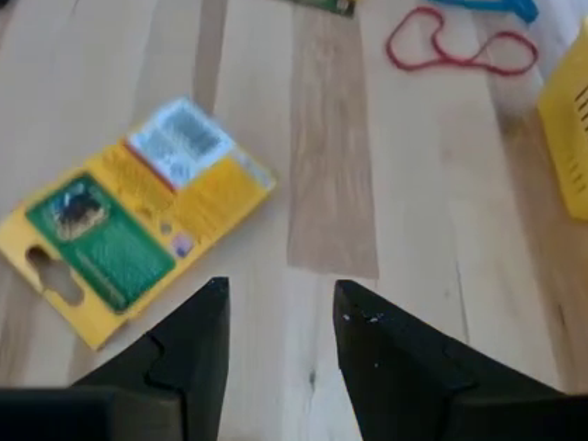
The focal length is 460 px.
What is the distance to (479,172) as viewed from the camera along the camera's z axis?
0.277 m

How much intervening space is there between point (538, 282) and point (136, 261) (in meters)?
0.203

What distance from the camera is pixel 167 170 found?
20.9 centimetres

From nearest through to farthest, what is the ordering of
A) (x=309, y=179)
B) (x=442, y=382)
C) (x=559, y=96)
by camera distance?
(x=442, y=382)
(x=309, y=179)
(x=559, y=96)

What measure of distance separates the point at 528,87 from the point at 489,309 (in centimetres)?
17.2

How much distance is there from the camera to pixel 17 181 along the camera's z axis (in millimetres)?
197

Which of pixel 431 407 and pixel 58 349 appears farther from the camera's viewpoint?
pixel 58 349

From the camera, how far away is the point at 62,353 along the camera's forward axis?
0.171 metres

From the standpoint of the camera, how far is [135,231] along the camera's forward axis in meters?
0.191

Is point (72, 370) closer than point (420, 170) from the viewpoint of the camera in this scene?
Yes

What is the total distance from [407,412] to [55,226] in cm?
16.4

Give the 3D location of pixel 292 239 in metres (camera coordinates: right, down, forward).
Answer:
(-0.001, 0.009, 0.223)

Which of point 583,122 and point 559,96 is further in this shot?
point 559,96

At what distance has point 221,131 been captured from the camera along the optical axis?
0.227m

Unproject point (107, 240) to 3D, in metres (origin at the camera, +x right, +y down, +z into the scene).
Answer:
(-0.079, 0.009, 0.186)

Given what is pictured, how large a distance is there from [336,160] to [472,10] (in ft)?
0.623

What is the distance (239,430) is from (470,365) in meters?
0.134

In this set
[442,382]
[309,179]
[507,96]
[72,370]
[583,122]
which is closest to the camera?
[442,382]

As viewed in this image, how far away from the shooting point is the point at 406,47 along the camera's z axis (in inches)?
12.28

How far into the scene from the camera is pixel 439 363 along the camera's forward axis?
6.9cm

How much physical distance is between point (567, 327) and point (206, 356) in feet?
0.756

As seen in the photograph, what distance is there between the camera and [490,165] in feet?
0.925

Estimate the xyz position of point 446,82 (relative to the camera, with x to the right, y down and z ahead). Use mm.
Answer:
(97, -89, 307)
